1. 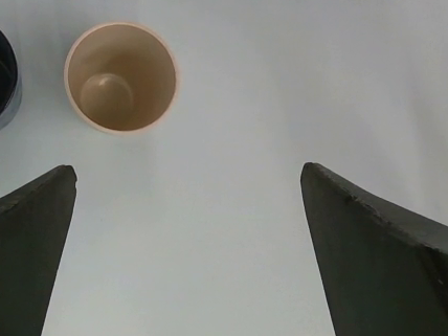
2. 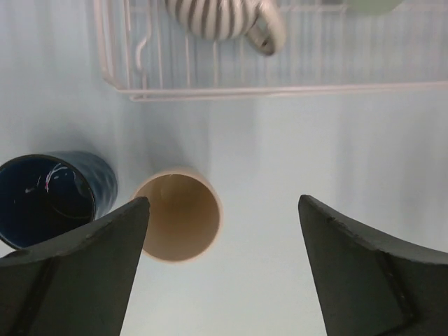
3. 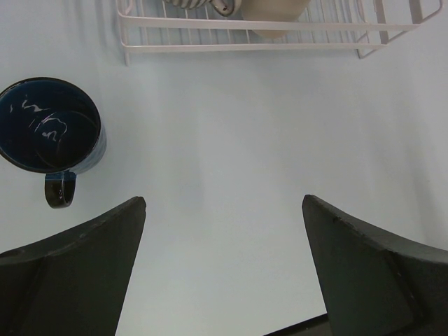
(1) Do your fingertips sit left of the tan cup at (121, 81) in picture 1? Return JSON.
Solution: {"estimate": false}
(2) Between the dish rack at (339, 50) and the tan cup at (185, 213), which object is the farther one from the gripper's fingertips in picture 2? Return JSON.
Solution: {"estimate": "dish rack"}
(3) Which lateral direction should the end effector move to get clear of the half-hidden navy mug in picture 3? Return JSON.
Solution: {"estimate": "right"}
